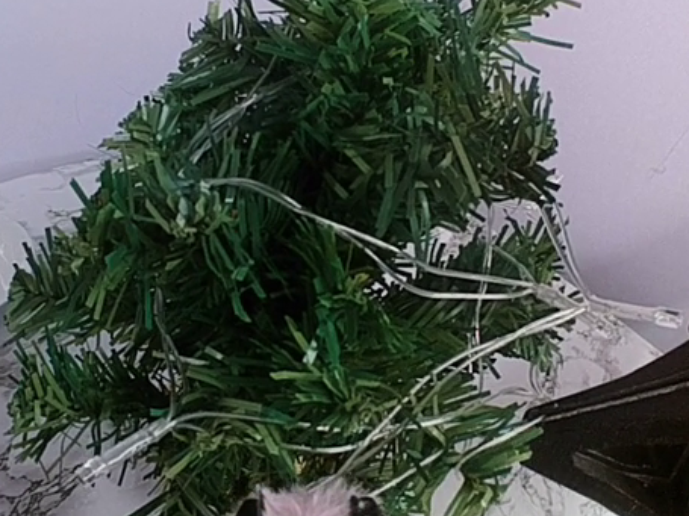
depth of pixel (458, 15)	5.0 inches
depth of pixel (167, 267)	4.5 inches
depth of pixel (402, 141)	4.8 inches
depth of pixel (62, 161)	19.1 inches
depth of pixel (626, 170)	23.7 inches
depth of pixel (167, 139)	5.5 inches
